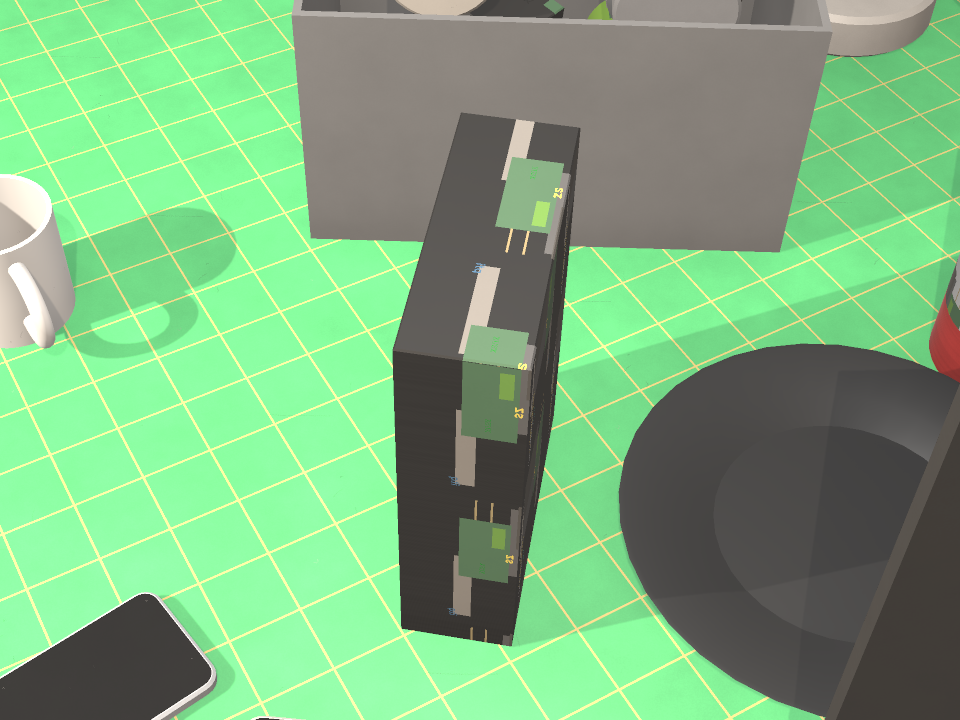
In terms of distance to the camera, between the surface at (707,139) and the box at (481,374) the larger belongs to the surface at (707,139).
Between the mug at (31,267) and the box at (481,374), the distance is 36 centimeters.
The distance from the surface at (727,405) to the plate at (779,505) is 7 centimeters.
